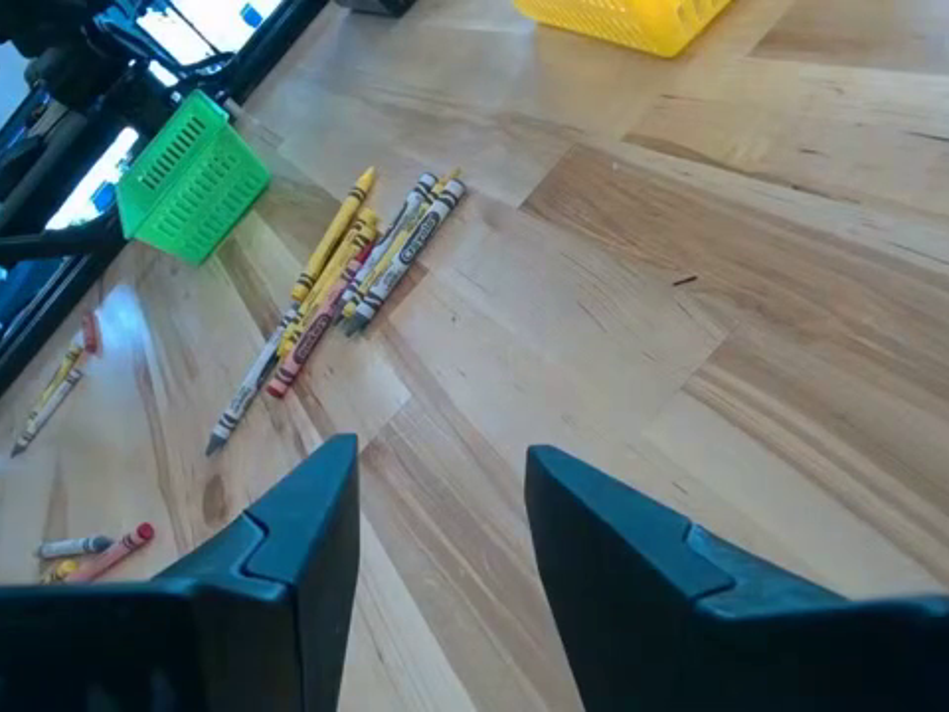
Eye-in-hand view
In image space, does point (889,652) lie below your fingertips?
yes
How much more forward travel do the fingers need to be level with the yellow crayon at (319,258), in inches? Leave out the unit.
10.3
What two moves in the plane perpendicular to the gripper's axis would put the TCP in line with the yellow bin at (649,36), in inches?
right 3.6; up 3.4
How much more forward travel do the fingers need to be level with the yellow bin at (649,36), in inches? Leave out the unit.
7.5
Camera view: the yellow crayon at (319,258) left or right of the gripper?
left
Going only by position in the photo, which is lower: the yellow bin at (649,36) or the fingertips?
the fingertips
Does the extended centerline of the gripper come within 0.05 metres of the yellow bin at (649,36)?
no
